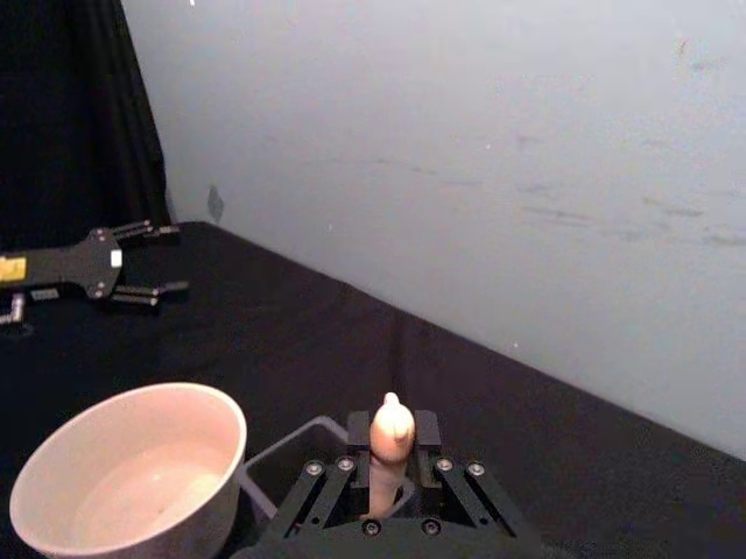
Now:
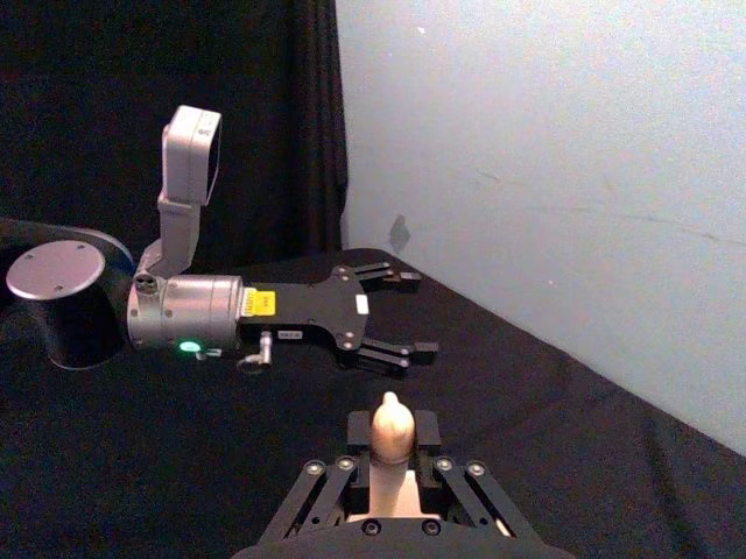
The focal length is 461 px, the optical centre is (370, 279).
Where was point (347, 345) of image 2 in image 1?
[98, 294]
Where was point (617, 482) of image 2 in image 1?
[362, 374]
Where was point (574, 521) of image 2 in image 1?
[320, 406]
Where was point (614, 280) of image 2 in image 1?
[370, 216]
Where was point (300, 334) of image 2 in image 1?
[55, 292]
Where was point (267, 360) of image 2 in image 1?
[18, 318]
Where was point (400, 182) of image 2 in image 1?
[206, 153]
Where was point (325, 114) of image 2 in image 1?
[125, 91]
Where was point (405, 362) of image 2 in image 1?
[154, 301]
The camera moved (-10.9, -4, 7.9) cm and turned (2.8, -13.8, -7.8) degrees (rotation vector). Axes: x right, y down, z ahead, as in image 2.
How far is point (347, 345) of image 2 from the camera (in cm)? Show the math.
Match in image 1: (98, 294)
Lens distortion: small
Without the rotation = (98, 294) rotated by (-2.8, 13.8, 7.8) degrees = (230, 288)
Disparity in x = 230 - 347 = -117 px
Pixels from centre = 230 - 370 = -140 px
Depth = (focal length * move right - pixels from centre * move ahead) / disparity = (461 * (-10.9) - (-140) * 7.9) / (-117) = (-5024.9 - (-1106)) / (-117) = -3918.9 / (-117) = 33.5 cm
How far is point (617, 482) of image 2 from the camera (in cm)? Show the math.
Match in image 1: (362, 374)
Lens distortion: small
Without the rotation = (362, 374) rotated by (-2.8, 13.8, 7.8) degrees = (460, 406)
Disparity in x = 460 - 617 = -157 px
Pixels from centre = 460 - 370 = 90 px
Depth = (focal length * move right - pixels from centre * move ahead) / disparity = (461 * (-10.9) - 90 * 7.9) / (-157) = (-5024.9 - 711) / (-157) = -5735.9 / (-157) = 36.5 cm
